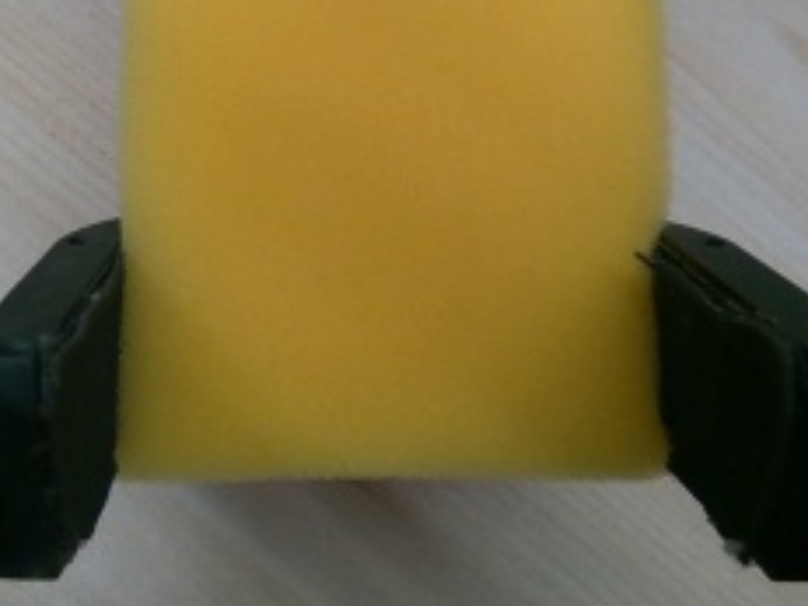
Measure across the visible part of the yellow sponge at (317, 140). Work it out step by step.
Real size ≈ 6.6 cm
Edges: (124, 140), (662, 140)
Apparent size = 662 - 124 = 538 px
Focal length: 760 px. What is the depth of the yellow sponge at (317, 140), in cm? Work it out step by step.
Distance = focal length * real size / apparent size = 760 * 6.6 / 538 = 9.3 cm
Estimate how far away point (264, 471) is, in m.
0.09
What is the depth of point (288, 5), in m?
0.09
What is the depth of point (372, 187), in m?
0.09
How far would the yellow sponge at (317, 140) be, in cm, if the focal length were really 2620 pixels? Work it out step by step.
Distance = focal length * real size / apparent size = 2620 * 6.6 / 538 = 32.1 cm
